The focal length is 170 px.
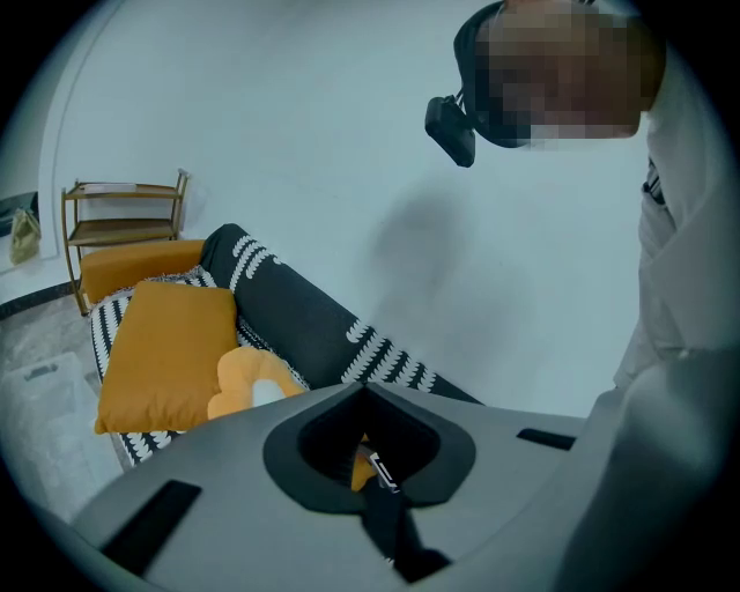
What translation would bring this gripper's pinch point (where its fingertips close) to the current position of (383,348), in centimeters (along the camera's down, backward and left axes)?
(11.0, -40.0, -3.7)

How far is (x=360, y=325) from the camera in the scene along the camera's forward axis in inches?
21.03

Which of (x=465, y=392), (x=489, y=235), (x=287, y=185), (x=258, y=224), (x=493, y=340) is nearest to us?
(x=489, y=235)

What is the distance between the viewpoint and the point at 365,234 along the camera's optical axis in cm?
49.7

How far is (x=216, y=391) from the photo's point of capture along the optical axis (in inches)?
11.12

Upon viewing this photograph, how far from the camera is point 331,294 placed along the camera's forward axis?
580 millimetres

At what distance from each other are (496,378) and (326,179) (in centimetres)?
84.2

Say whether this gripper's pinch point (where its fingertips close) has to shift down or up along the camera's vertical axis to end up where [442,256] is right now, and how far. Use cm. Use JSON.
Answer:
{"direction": "up", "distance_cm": 15.7}

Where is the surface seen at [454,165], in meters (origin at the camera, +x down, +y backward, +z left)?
(-0.344, -0.376, -0.232)

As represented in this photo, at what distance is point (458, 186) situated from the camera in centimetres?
38.8

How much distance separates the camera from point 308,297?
55.8 cm

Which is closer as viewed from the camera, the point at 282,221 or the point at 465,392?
the point at 465,392

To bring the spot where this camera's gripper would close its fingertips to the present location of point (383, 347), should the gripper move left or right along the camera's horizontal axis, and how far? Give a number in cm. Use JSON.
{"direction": "right", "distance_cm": 3.7}

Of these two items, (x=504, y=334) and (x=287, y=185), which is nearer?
(x=504, y=334)

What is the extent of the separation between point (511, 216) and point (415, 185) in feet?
0.887

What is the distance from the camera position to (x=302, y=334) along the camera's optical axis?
54.3 centimetres

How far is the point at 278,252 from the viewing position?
2.035ft

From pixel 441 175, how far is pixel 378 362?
1.828 ft

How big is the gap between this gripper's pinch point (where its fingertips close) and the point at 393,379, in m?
0.431

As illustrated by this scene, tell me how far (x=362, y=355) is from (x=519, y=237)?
55.2 centimetres

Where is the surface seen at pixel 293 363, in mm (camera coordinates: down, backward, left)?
(243, -562, 263)

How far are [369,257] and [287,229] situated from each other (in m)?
0.334

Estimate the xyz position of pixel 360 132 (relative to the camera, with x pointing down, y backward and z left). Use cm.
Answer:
(-50.4, -42.6, 2.5)

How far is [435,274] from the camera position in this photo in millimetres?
459

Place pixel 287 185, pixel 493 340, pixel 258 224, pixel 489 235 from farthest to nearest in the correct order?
pixel 258 224, pixel 287 185, pixel 493 340, pixel 489 235

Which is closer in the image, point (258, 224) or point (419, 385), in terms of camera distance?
point (419, 385)

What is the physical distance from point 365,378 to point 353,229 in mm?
454
